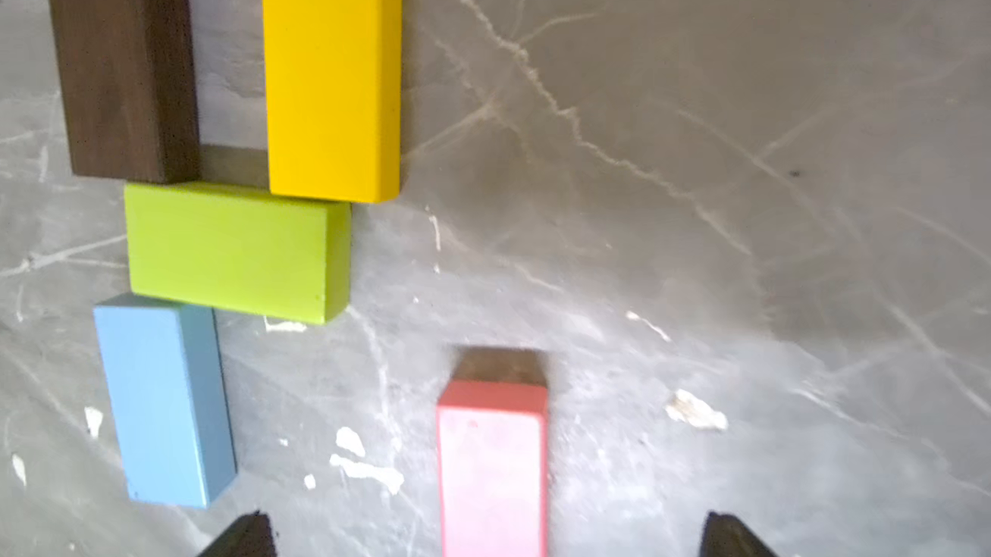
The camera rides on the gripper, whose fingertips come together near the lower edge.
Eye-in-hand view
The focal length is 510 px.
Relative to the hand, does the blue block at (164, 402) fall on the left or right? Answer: left
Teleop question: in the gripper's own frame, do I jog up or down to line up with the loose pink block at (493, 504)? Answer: down
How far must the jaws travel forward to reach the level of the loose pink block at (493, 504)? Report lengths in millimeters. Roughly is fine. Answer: 32 millimetres
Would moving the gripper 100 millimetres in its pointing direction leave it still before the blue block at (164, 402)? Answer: no
